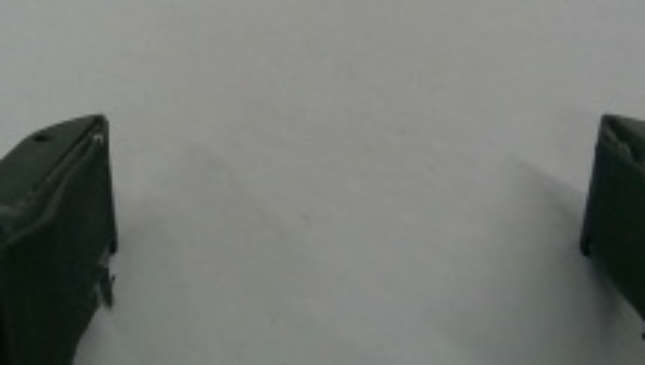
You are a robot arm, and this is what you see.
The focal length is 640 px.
Quick one: depth of pixel (x=328, y=266) in inches? Leave out the unit.
Answer: 4.3
Can you measure pixel (x=48, y=39) to pixel (x=240, y=236) in inches? Leave out the unit.
Answer: 2.2
Looking at this photo, what's the depth of pixel (x=240, y=236) in inches? Leave out the unit.
Answer: 4.3
Looking at this photo, what's the depth of pixel (x=304, y=7) in inches? Leave out the unit.
Answer: 5.1
Can you see whether pixel (x=48, y=39) or pixel (x=169, y=345) is farther from the camera?
Answer: pixel (x=48, y=39)
